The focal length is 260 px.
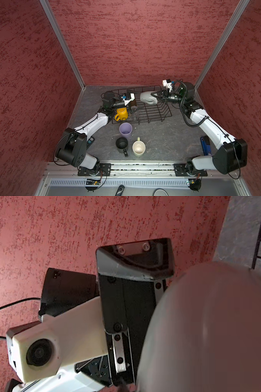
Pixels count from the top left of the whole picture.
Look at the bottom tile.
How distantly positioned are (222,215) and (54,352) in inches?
27.88

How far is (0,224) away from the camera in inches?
26.62

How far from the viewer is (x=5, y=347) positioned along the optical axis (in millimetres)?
793

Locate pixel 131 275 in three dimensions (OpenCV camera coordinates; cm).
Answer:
(0.1, -1.3, 18.0)

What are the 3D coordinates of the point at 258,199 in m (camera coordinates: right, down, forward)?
(0.300, -0.205, 0.573)

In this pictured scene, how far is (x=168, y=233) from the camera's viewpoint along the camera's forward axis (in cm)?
76.3

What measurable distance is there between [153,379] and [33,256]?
0.708 meters

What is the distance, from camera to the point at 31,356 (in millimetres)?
212

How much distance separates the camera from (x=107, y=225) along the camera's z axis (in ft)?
2.375

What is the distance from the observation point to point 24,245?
0.705m

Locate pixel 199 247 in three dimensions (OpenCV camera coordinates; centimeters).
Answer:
(21.6, -13.8, 79.5)

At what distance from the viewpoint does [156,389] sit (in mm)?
72

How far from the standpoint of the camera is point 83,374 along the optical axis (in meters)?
0.362

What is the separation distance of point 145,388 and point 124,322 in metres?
0.157

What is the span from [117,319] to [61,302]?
0.294 ft

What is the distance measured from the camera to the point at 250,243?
0.583 meters
